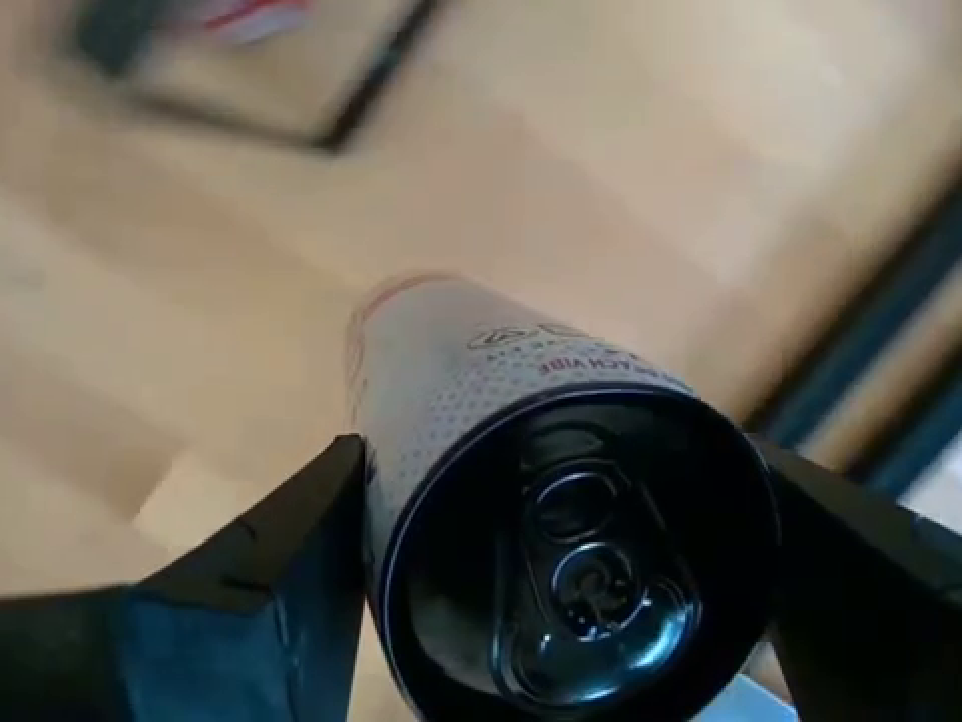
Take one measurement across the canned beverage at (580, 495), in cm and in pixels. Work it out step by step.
Actual span: about 5.4 cm
Edges: (366, 497), (767, 494)
Span in pixels = sqrt((767 - 366)^2 + (497 - 494)^2) = 401 px
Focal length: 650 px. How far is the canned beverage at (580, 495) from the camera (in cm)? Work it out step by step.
Distance = focal length * actual span / span in pixels = 650 * 5.4 / 401 = 8.8 cm
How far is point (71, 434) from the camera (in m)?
0.27
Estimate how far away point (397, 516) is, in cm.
7.8
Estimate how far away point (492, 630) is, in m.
0.08
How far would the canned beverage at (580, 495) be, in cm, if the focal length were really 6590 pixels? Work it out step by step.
Distance = focal length * actual span / span in pixels = 6590 * 5.4 / 401 = 88.7 cm
